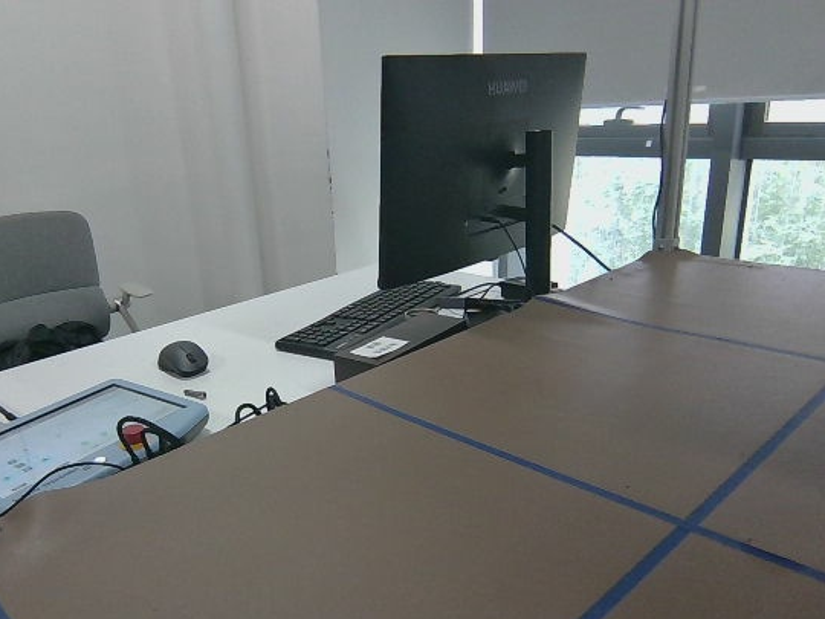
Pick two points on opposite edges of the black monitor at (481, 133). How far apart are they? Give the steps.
True span ≈ 30.2 cm
Edge pixels: (479, 261), (483, 56)
Span in pixels = √((483 - 479)² + (261 - 56)²) = 205 px
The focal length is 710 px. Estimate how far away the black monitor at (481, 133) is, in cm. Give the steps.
Depth = focal length × true span / span in pixels = 710 × 30.2 / 205 = 104.6 cm
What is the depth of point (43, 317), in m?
2.172
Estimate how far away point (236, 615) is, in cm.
45.9
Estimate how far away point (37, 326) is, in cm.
215.1
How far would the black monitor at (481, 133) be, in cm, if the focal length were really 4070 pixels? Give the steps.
Depth = focal length × true span / span in pixels = 4070 × 30.2 / 205 = 599.6 cm
